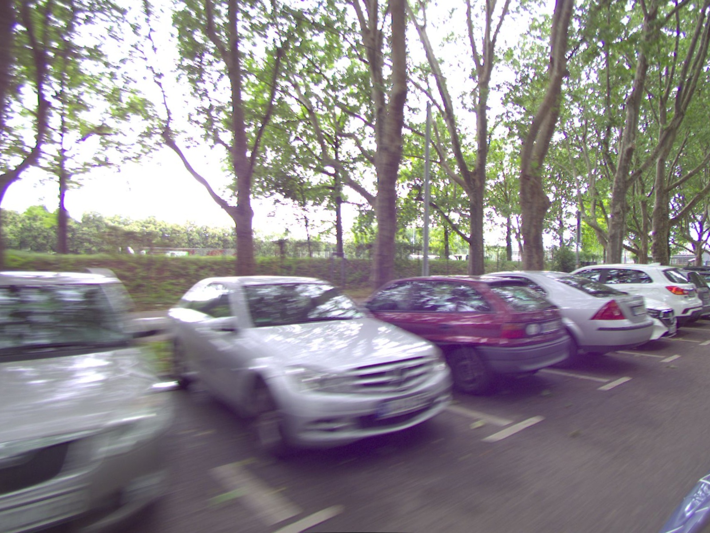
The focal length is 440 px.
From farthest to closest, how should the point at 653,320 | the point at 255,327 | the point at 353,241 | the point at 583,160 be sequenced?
the point at 583,160, the point at 353,241, the point at 653,320, the point at 255,327

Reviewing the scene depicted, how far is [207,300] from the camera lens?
5.24 metres

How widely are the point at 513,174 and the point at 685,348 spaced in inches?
325

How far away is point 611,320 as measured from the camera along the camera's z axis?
6.24 meters

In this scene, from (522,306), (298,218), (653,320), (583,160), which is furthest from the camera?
(583,160)

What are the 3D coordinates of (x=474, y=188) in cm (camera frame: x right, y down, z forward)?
(654, -410, 2401)

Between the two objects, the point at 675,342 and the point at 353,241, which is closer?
the point at 675,342

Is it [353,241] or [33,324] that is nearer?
[33,324]

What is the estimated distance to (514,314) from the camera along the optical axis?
197 inches

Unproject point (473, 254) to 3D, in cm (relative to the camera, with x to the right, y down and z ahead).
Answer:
(653, -62, 2427)

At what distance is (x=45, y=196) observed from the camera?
2368cm

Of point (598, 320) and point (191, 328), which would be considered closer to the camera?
point (191, 328)

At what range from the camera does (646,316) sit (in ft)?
21.7

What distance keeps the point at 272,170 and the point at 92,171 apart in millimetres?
9264

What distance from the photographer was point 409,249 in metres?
22.5

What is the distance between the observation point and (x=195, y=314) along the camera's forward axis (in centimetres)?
535

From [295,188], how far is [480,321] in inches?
963

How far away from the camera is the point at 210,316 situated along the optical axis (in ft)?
16.2

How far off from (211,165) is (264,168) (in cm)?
498

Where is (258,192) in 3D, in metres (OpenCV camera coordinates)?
(-5.61, -4.13, 25.59)

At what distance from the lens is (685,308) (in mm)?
9648

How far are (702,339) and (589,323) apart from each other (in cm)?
465

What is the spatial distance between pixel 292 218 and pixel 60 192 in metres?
12.2
